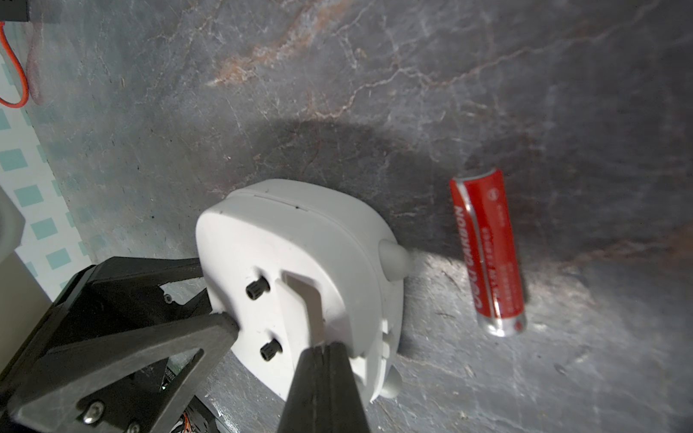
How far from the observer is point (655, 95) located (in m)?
0.068

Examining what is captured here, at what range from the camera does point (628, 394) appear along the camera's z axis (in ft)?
0.309

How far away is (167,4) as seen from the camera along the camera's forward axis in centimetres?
13.9

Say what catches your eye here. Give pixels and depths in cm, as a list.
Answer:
- battery (489, 251): 8.7 cm
- alarm (295, 246): 9.6 cm
- table (496, 68): 8.0 cm

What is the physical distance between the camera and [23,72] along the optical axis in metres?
0.322

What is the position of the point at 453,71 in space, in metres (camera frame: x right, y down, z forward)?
(0.030, -0.039, 0.085)

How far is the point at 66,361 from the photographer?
10.7 centimetres

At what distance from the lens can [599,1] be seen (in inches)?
2.61

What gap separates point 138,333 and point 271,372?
59 millimetres

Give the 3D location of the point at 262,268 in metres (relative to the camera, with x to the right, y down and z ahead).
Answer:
(-0.034, 0.019, 0.111)

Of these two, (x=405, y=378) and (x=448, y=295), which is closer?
(x=448, y=295)

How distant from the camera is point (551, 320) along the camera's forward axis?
98 millimetres

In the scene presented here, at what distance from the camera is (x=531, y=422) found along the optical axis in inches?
4.56

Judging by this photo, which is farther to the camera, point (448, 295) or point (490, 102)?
point (448, 295)

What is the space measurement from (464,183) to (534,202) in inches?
0.86

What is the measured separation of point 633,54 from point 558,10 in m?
0.018

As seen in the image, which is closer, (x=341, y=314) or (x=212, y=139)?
(x=341, y=314)

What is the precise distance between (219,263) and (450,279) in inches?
3.92
